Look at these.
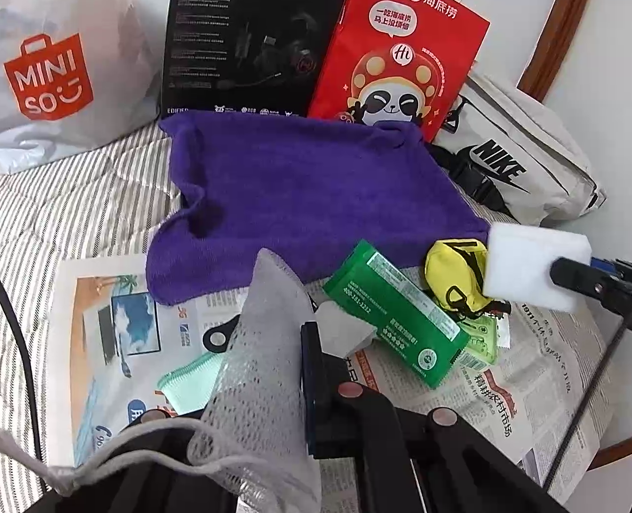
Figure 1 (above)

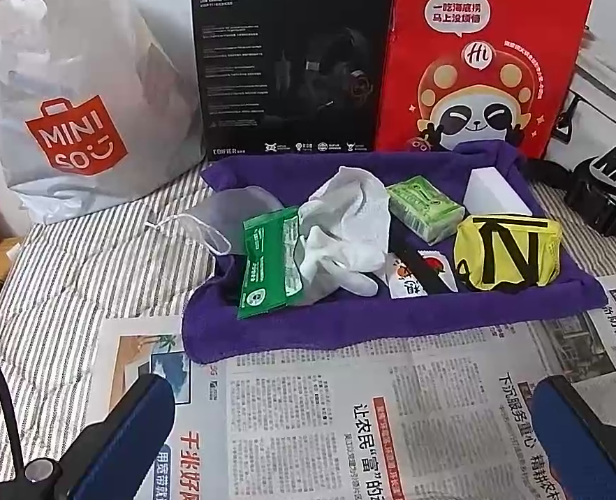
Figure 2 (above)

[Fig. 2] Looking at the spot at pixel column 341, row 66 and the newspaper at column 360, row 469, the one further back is the spot at pixel column 341, row 66.
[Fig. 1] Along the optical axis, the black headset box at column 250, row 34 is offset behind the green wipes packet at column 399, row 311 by 64 millimetres.
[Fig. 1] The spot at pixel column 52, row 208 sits 214 millimetres from the camera.
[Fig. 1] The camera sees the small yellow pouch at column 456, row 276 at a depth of 243 millimetres.
